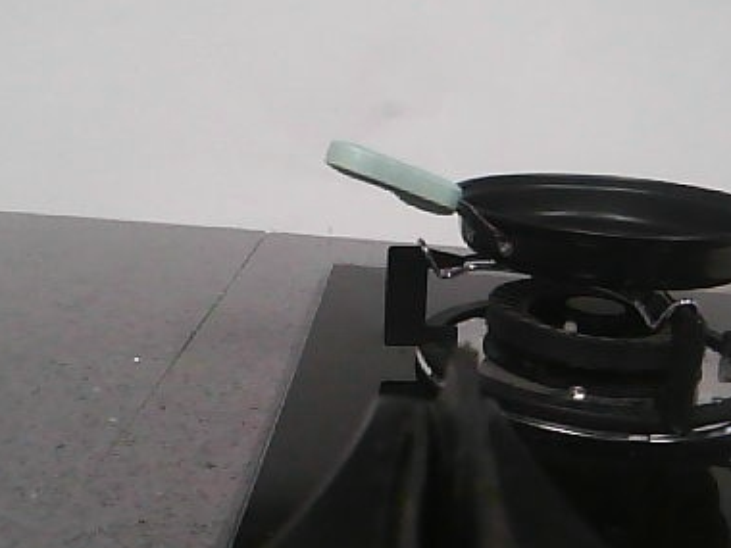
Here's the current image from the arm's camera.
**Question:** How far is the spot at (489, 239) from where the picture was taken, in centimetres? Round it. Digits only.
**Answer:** 40

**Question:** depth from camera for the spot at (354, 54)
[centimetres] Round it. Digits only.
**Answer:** 70

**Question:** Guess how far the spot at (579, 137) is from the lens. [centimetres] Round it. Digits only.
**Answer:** 71

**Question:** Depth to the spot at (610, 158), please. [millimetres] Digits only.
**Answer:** 717

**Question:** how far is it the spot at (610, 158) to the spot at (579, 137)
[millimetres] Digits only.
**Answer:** 30

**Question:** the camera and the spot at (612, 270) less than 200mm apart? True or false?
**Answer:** false

